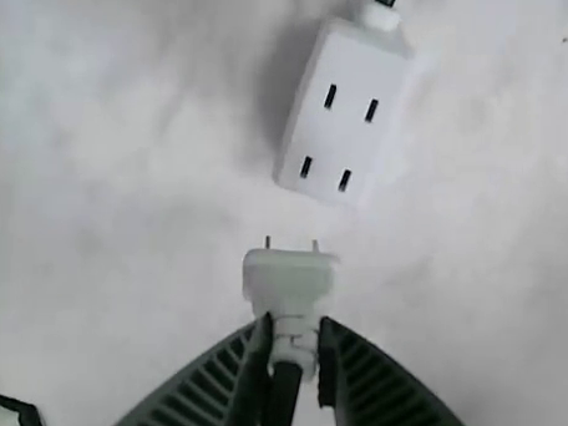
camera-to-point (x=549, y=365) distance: 8.3 inches.
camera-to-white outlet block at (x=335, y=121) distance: 6.3 inches.
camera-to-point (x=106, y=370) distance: 9.3 inches.
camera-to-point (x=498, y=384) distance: 8.6 inches.
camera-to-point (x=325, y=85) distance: 6.2 inches.
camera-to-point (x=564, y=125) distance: 6.6 inches.
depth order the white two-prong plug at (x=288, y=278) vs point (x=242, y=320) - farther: Point (x=242, y=320).
